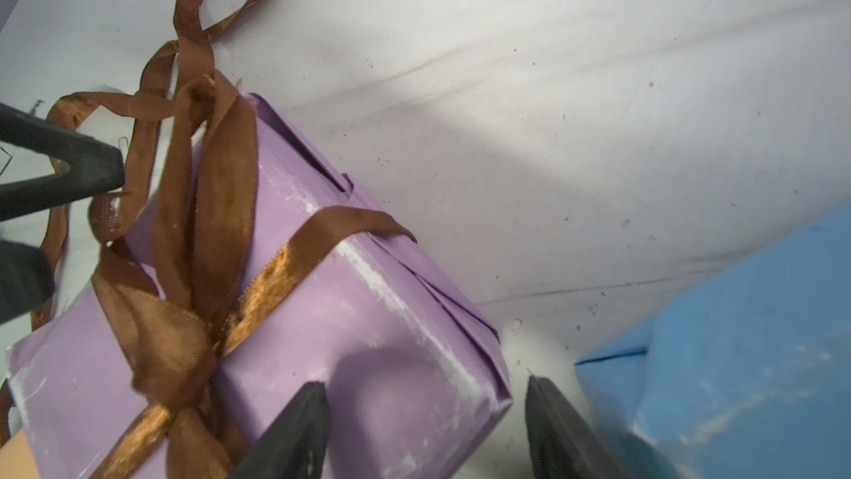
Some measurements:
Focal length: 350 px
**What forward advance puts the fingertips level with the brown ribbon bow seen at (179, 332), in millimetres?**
12 millimetres

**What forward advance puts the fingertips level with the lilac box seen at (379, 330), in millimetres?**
8 millimetres

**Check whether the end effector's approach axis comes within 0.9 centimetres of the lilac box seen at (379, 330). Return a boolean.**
False

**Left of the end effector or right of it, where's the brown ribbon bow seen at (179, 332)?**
Left

